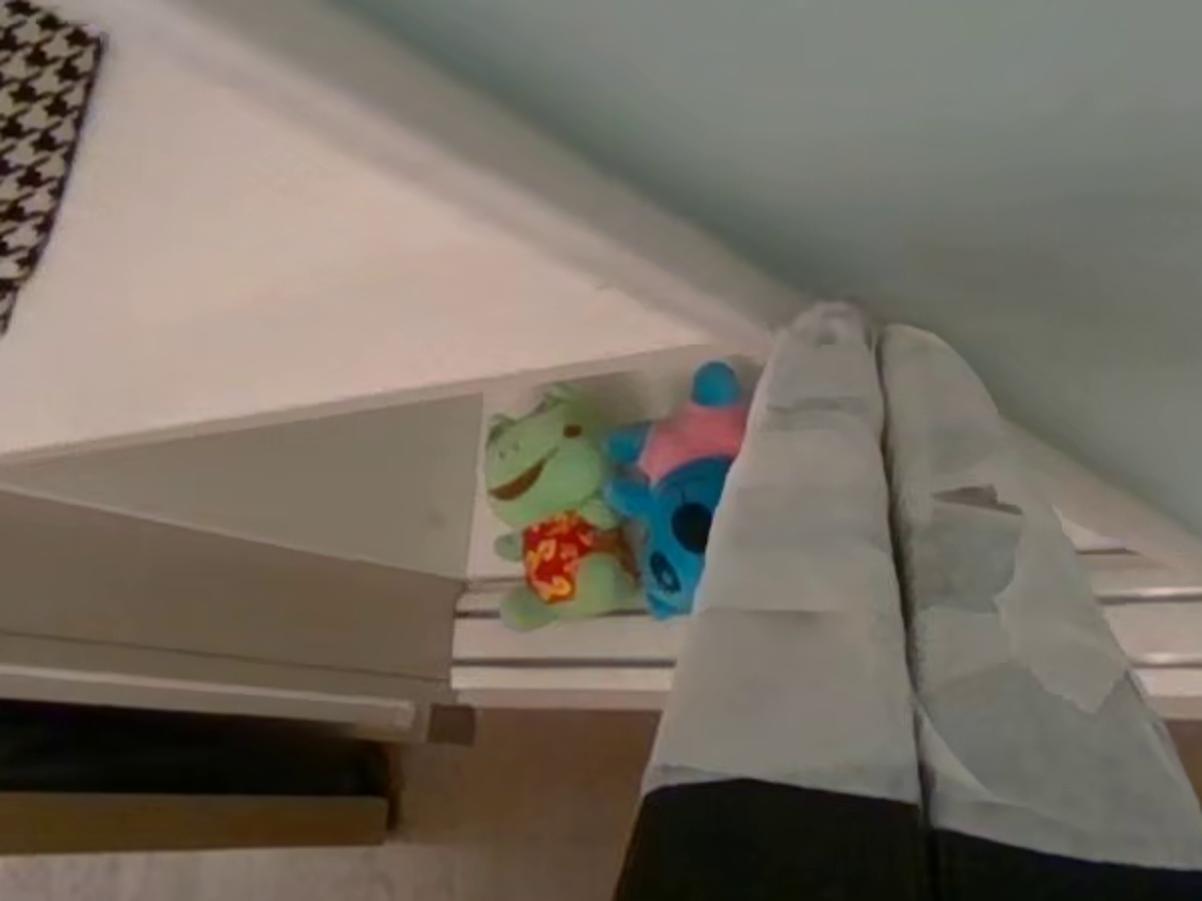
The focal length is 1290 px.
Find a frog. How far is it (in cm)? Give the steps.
Position in the image: (549, 441)
Edges: (531, 412), (574, 617)
Span in the image = √((574 - 531)² + (617 - 412)²) = 209 px
Actual span ≈ 16.7 cm
Depth = focal length · actual span / span in the image = 1290 · 16.7 / 209 = 103.1 cm
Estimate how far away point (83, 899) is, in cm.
143.4
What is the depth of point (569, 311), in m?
0.527
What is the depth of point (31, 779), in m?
1.002
